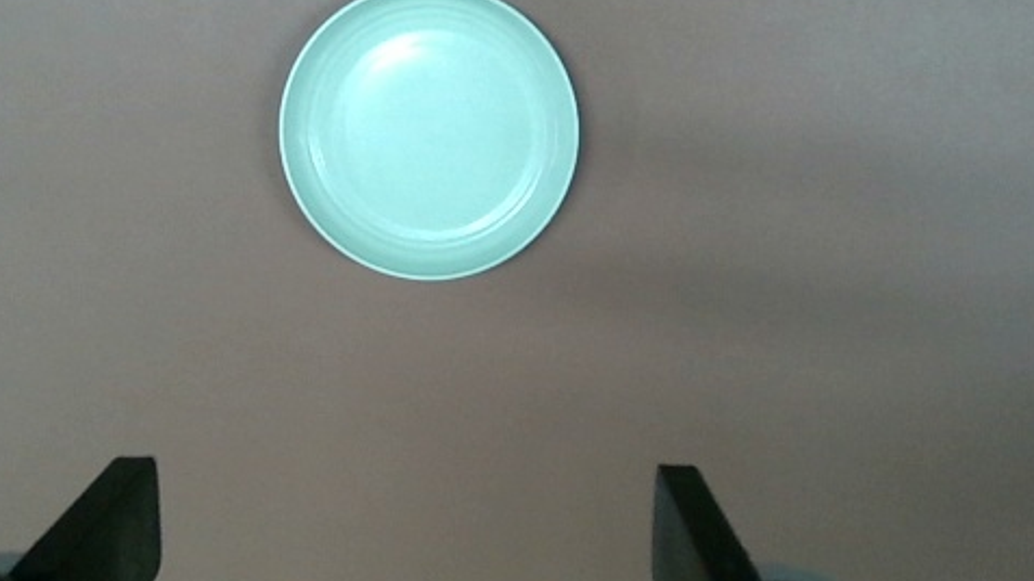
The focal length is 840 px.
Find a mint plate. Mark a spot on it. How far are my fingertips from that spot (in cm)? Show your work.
Where the fingertips would meet: pixel (409, 506), depth ≈ 16.4 cm
Mint plate: pixel (430, 133), depth ≈ 58.0 cm
Ahead = object depth − fingertip depth = 58.0 − 16.4 = 41.6 cm
Right of the fingertips ≈ -1.1 cm
Down from the fingertips ≈ -10.1 cm
Straight-line distance = √(ahead² + right² + down²) = √(41.6² + (-1.1)² + (-10.1)²) = 42.8 cm
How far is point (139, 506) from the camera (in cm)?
14.2
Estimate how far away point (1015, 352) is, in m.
0.617
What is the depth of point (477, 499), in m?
0.637
